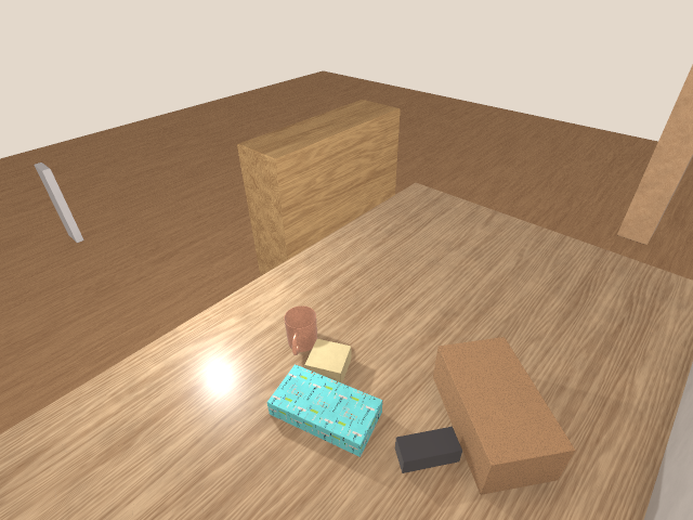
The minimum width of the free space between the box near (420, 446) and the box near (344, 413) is 5 centimeters.
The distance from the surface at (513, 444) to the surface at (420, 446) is 15 centimeters.
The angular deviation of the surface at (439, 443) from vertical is 90°.
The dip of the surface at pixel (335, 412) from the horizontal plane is 0°.
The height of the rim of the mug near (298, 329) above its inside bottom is 7 centimeters.
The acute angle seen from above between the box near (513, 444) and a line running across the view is 80°.
